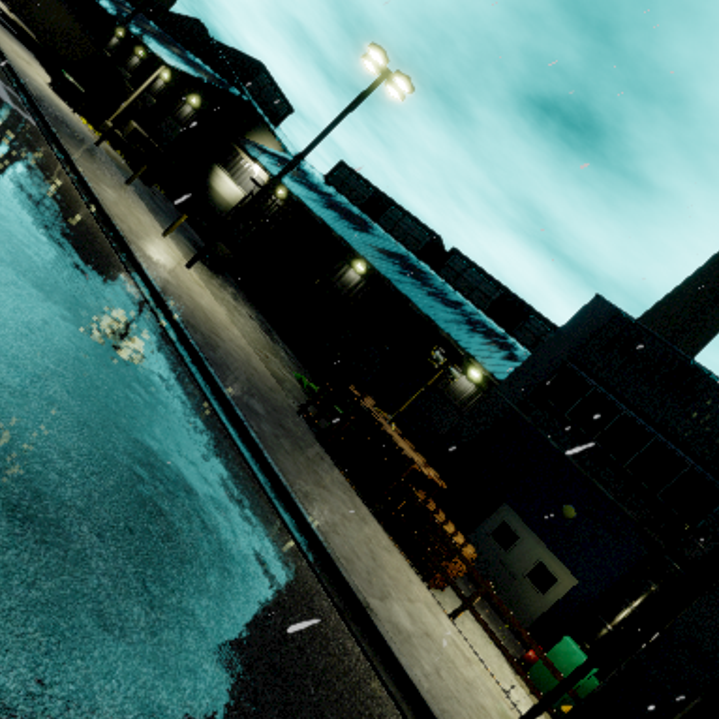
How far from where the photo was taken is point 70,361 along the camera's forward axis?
797 centimetres

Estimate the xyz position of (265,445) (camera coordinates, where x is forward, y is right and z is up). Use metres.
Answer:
(12.19, -1.95, -1.68)

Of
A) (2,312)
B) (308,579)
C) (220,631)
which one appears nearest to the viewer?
(220,631)

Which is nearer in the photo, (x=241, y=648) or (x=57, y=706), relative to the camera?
(x=57, y=706)

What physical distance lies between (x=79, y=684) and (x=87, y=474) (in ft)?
7.98

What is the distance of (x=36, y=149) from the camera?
1580 cm

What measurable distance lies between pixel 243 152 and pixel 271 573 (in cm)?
3475

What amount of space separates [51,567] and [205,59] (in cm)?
4260

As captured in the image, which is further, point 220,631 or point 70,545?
point 220,631

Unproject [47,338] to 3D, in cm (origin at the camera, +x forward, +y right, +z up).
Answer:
(786, -436, 28)

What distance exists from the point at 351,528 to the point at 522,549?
34.2ft

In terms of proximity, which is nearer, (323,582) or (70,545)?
(70,545)

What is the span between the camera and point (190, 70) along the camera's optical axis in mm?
33245

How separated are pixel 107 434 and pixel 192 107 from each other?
36.7 metres

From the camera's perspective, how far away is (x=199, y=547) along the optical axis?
749cm

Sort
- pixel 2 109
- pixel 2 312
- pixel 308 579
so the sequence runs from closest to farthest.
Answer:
pixel 2 312 → pixel 308 579 → pixel 2 109

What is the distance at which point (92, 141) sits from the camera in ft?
82.5

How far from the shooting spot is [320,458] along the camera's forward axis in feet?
50.9

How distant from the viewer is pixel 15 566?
15.2ft

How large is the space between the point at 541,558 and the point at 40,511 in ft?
61.8

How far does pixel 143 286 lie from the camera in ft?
46.7

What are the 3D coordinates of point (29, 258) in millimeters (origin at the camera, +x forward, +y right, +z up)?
(9361, -5625, 1702)

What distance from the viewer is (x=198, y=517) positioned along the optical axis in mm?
8016
